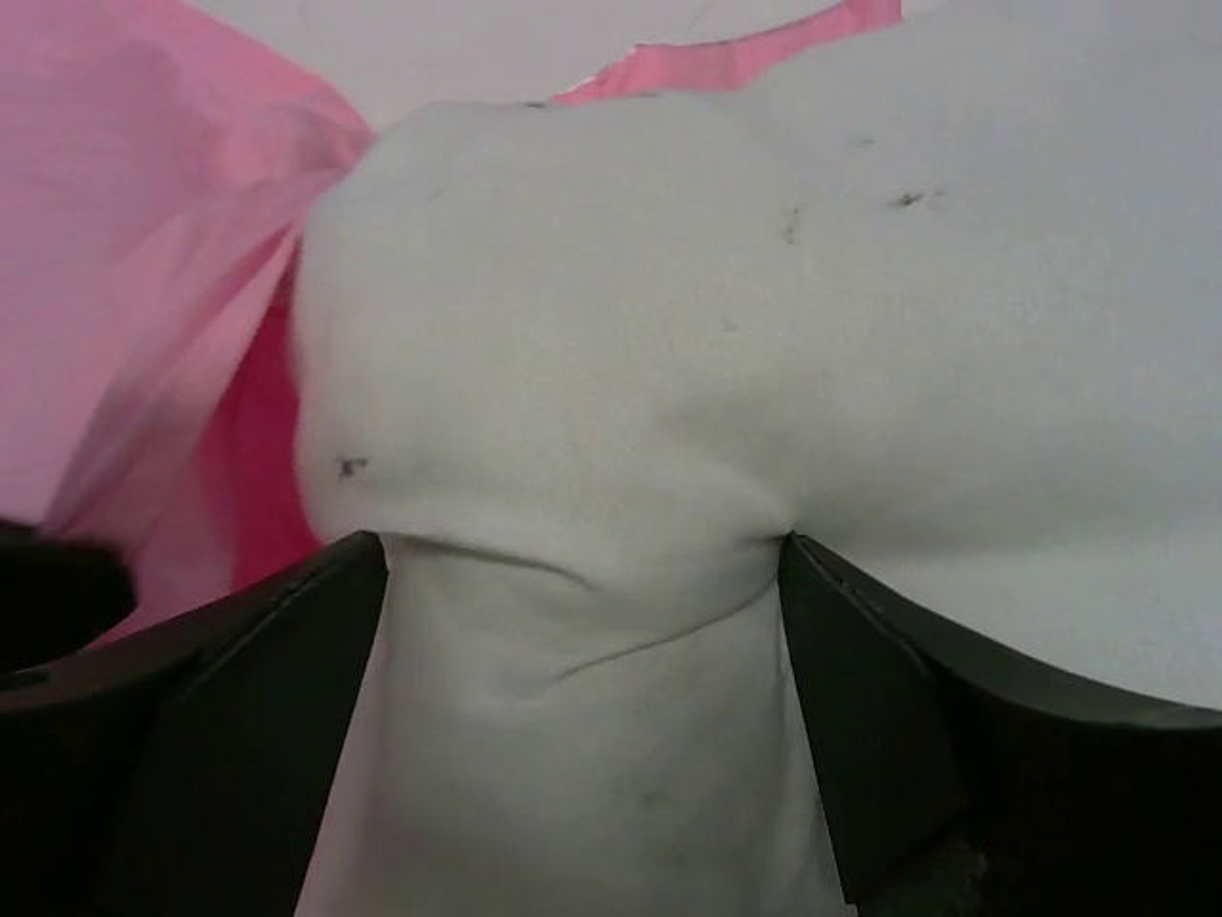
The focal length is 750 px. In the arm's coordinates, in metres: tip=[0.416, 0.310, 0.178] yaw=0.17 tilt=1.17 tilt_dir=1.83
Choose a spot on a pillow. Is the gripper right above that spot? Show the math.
Pillow: pixel (631, 344)
Spot straight below the gripper: (581, 555)
Offset right in the picture ≈ 0.013 m
Offset up in the picture ≈ 0.037 m
Picture right, in the arm's axes = (cos(yaw), sin(yaw)) = (cos(0.17), sin(0.17)) = (0.986, 0.169)
Picture up, in the arm's axes = (-sin(yaw), cos(yaw)) = (-0.169, 0.986)
Move = offset right × picture right + offset up × picture up = 0.013 × (0.986, 0.169) + 0.037 × (-0.169, 0.986) = (0.007, 0.039) m
Target = tip + move = (0.416, 0.310) + (0.007, 0.039) = (0.423, 0.349) m
Distance to move = √(0.007² + 0.039²) = 0.040 m
Lined up (within 0.02 m)? 0.040 ≥ 0.02, so no
